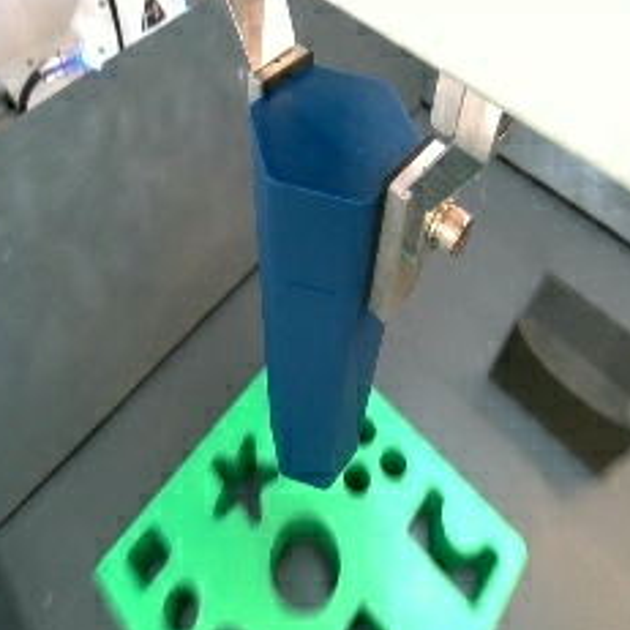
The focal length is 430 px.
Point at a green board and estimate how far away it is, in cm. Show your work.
Location: (399, 563)
Edge pixels: (135, 520), (505, 520)
Span in the image = 505 − 135 = 370 px
Physical span ≈ 29.0 cm
Distance from the camera = focal length × physical span ÷ span in the image = 430 × 29.0 ÷ 370 = 33.7 cm
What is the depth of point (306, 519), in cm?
33.9
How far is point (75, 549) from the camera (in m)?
0.372
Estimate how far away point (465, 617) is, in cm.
30.2
